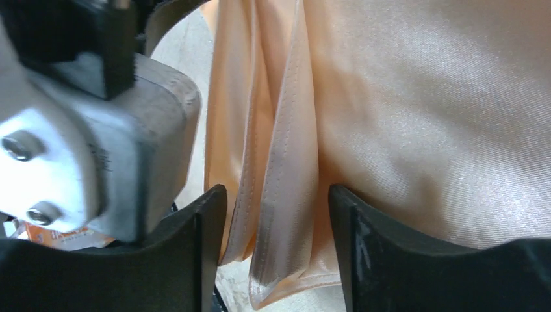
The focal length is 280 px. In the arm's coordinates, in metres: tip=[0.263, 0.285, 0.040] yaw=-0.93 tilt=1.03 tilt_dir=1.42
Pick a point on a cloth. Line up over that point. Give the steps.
Cloth: at (379, 95)
Going straight down, the gripper lands at: (277, 189)
Offset right in the picture: about 0.041 m
Offset up in the picture: about 0.048 m
Picture right, in the arm's axes = (cos(yaw), sin(yaw)) = (cos(-0.93), sin(-0.93)) = (0.598, -0.802)
Picture up, in the arm's axes = (-sin(yaw), cos(yaw)) = (0.802, 0.598)
Move = offset right * picture right + offset up * picture up = 0.041 * (0.598, -0.802) + 0.048 * (0.802, 0.598) = (0.063, -0.004) m
Target = tip + move = (0.263, 0.285) + (0.063, -0.004) = (0.326, 0.281) m
Distance to move = sqrt(0.063^2 + (-0.004)^2) = 0.063 m
Lined up before the move (within 0.02 m)? 0.063 >= 0.02, so no
